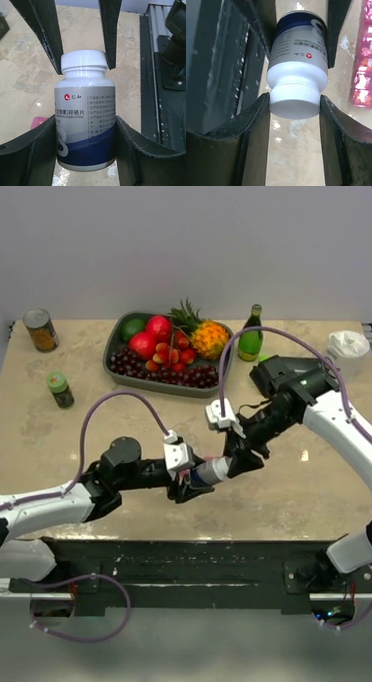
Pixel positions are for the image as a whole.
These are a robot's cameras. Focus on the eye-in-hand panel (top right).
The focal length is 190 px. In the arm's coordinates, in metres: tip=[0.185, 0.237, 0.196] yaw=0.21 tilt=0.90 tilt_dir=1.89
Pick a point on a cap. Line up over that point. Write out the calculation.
Cap: pixel (294, 107)
Where the gripper would land: (311, 88)
Gap right in the image ~ 0.002 m
Gap up in the image ~ -0.006 m
Image right, in the arm's axes = (cos(yaw), sin(yaw)) = (cos(0.21), sin(0.21)) = (0.978, 0.208)
Image up, in the arm's axes = (-sin(yaw), cos(yaw)) = (-0.208, 0.978)
Move = gap right * image right + gap up * image up = 0.002 * (0.978, 0.208) + (-0.006) * (-0.208, 0.978) = (0.003, -0.005) m
Goal = tip + move = (0.185, 0.237) + (0.003, -0.005) = (0.188, 0.232) m
Distance to move = sqrt(0.003**2 + (-0.005)**2) = 0.006 m
Lined up to begin with (within 0.02 m)? 0.006 < 0.02, so yes
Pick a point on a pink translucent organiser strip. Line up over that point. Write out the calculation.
Pink translucent organiser strip: pixel (371, 51)
Where the gripper would land: (311, 88)
Gap right in the image ~ 0.099 m
Gap up in the image ~ 0.061 m
Image right, in the arm's axes = (cos(yaw), sin(yaw)) = (cos(0.21), sin(0.21)) = (0.978, 0.208)
Image up, in the arm's axes = (-sin(yaw), cos(yaw)) = (-0.208, 0.978)
Move = gap right * image right + gap up * image up = 0.099 * (0.978, 0.208) + 0.061 * (-0.208, 0.978) = (0.084, 0.080) m
Goal = tip + move = (0.185, 0.237) + (0.084, 0.080) = (0.269, 0.317) m
Distance to move = sqrt(0.084**2 + 0.080**2) = 0.116 m
Lined up to begin with (within 0.02 m)? 0.116 >= 0.02, so no
